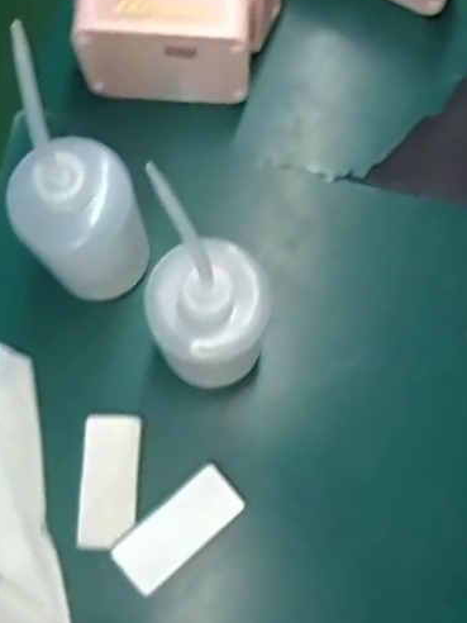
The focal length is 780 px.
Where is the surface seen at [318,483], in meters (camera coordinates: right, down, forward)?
(0.062, 0.126, 0.576)

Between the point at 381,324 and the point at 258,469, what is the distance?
0.471 feet

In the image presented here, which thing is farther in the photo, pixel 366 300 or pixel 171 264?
pixel 366 300

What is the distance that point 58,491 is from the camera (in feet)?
1.878

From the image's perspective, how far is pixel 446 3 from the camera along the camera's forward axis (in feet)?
2.037

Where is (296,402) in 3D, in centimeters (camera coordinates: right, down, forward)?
(4.7, 6.7, 58.3)

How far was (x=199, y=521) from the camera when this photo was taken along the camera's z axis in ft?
1.801

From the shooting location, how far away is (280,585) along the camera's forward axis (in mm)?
577

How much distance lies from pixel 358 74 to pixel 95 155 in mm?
276

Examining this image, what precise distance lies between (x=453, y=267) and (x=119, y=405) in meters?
0.278

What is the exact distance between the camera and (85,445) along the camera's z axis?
22.23 inches

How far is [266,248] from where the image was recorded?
1.980 feet

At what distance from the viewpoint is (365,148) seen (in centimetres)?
62.8

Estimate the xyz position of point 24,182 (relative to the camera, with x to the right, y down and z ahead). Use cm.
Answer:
(-11.8, -7.3, 44.1)

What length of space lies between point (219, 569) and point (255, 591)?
31 millimetres

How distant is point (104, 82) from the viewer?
614 millimetres

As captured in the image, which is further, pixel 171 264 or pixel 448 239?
pixel 448 239

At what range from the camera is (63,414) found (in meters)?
0.578

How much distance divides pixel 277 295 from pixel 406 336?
0.340 feet
